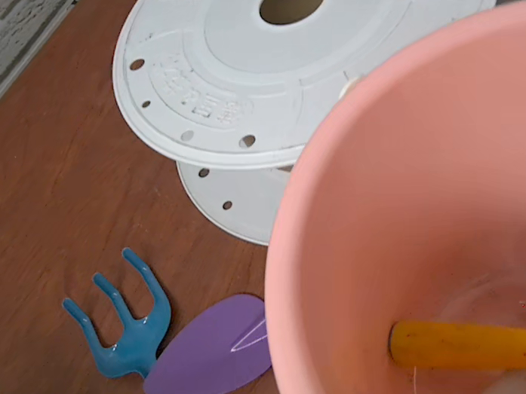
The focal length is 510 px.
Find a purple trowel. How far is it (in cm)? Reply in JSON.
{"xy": [213, 360], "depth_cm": 36.4}
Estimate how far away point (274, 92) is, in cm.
35.5
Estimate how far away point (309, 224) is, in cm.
20.2
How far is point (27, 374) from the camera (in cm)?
41.8
